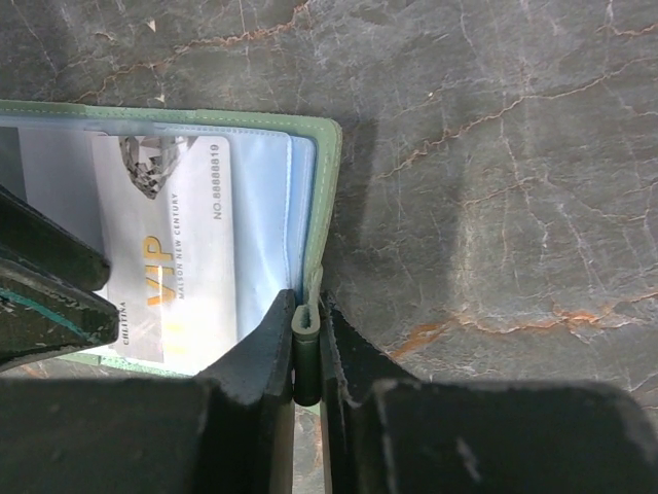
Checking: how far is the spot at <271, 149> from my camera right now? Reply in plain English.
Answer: The photo places the spot at <271, 149> at a depth of 143 millimeters.
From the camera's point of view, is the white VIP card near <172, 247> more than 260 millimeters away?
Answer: No
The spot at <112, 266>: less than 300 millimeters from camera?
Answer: Yes
